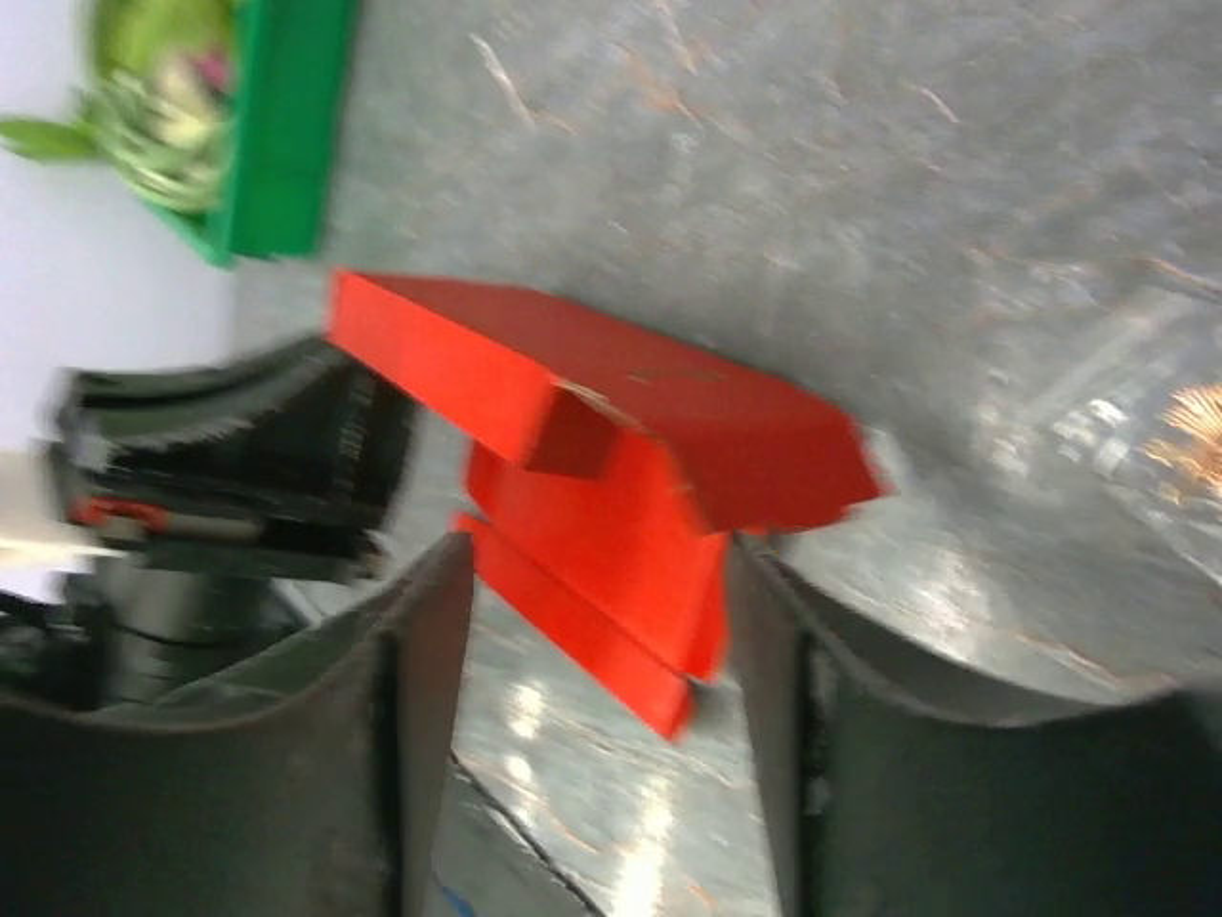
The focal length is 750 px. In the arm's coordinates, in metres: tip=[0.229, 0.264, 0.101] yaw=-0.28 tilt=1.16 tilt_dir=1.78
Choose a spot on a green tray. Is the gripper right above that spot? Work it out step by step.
Green tray: pixel (294, 39)
Going straight down, the gripper lands at: (832, 534)
Offset right in the image ≈ -0.302 m
Offset up in the image ≈ 0.272 m
Image right, in the arm's axes = (cos(yaw), sin(yaw)) = (cos(-0.28), sin(-0.28)) = (0.961, -0.276)
Image up, in the arm's axes = (-sin(yaw), cos(yaw)) = (0.276, 0.961)
Move = offset right · image right + offset up · image up = -0.302 · (0.961, -0.276) + 0.272 · (0.276, 0.961) = (-0.215, 0.345) m
Target = tip + move = (0.229, 0.264) + (-0.215, 0.345) = (0.014, 0.609) m
Distance to move = √((-0.215)² + 0.345²) = 0.407 m
Lined up (within 0.02 m)? 0.407 ≥ 0.02, so no
